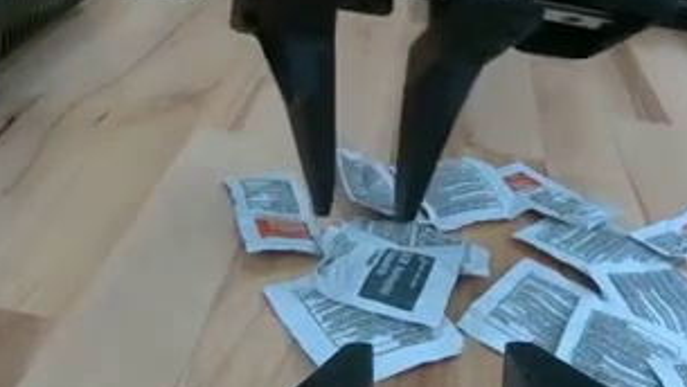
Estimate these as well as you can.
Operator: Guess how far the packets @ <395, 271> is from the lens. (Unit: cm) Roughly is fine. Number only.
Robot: 28
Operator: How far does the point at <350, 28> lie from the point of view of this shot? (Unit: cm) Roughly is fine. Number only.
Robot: 52
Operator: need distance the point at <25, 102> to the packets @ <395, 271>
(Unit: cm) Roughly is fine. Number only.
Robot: 21
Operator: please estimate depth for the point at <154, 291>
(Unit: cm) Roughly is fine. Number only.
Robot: 26
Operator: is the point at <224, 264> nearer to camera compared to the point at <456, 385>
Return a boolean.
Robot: false
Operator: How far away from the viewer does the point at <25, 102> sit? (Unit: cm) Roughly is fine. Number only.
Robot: 37
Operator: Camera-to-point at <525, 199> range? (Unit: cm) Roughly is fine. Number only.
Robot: 34
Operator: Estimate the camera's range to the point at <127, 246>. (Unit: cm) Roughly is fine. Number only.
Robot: 28
